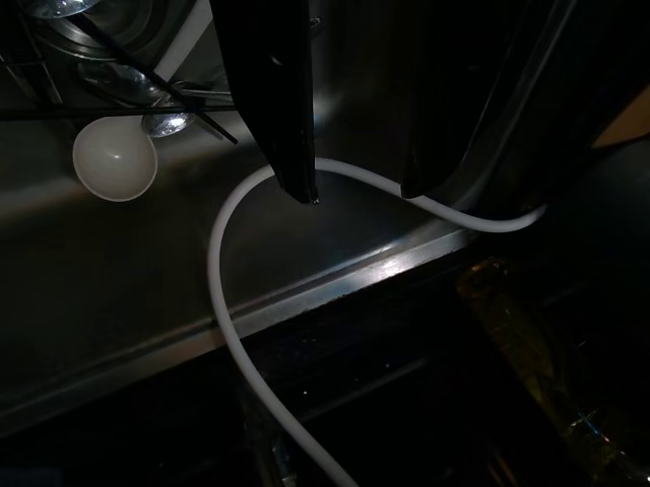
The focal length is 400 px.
Operator: How far away from the viewer does the white hose at pixel [219, 305] sit? Roughly is fine. Don't use digits.
Robot: Thirty-three centimetres.
Operator: Which of the surface at [26, 89] or the white spoon at pixel [114, 160] is the shorter distance from the camera?
Robot: The surface at [26, 89].
Operator: How far back from the lens is the surface at [12, 380]? Roughly is fine. Don't use digits.
Robot: Thirty-one centimetres.
